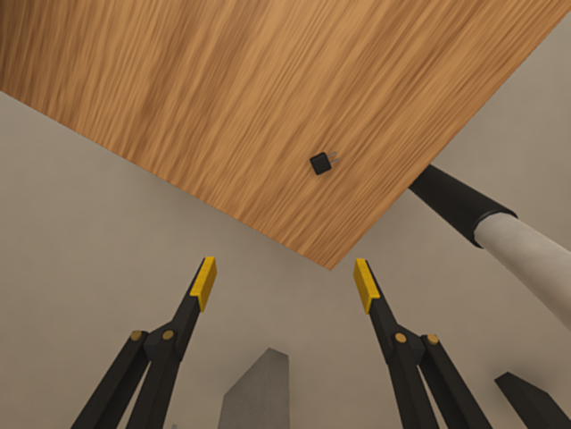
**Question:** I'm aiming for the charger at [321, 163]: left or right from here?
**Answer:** Right

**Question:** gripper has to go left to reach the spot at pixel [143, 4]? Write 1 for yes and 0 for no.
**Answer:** 1

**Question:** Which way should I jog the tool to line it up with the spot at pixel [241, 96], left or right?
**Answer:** Left

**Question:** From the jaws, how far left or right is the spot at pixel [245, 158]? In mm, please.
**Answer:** 71 mm left

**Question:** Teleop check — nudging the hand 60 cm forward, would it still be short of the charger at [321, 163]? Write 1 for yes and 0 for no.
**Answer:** 0

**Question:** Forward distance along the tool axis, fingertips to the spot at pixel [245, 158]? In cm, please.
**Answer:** 30.6 cm

